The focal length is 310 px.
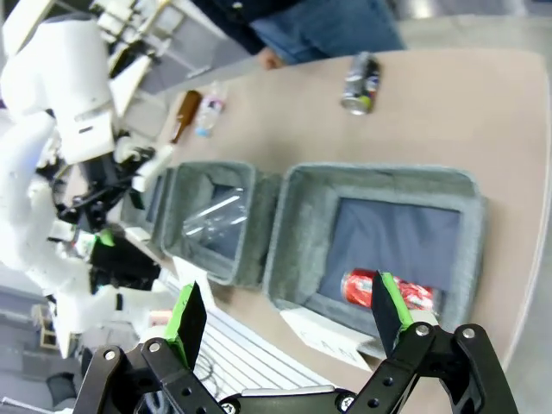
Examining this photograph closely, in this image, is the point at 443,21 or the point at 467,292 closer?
the point at 467,292

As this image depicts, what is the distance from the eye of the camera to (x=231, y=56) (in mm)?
2839

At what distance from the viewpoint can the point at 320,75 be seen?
64.6 cm

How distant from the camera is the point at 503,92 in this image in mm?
369

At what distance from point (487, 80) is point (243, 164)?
446 millimetres

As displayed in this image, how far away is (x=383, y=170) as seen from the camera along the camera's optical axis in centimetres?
37.2

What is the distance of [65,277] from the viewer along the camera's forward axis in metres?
0.756

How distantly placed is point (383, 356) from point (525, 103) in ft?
1.352

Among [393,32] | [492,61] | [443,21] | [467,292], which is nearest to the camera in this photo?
[467,292]

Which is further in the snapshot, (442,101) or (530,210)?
(442,101)

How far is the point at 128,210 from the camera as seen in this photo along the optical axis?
96.2 centimetres

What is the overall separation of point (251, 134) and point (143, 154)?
0.404 metres

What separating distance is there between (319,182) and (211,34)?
3706 mm

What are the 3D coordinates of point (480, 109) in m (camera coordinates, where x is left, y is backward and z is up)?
(-0.314, -0.392, 0.159)

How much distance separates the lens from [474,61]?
0.410 meters

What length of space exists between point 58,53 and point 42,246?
60.9cm

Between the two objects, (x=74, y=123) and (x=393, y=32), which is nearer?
(x=74, y=123)

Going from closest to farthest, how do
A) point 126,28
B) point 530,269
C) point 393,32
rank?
point 530,269 → point 393,32 → point 126,28

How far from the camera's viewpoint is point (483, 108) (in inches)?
15.33

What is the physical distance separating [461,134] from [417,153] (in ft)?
0.260

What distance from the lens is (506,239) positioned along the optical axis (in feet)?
1.082

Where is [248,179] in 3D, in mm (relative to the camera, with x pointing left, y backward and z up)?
(57, -648, 70)

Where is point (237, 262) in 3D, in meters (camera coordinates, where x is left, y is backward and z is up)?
(0.065, -0.523, -0.082)
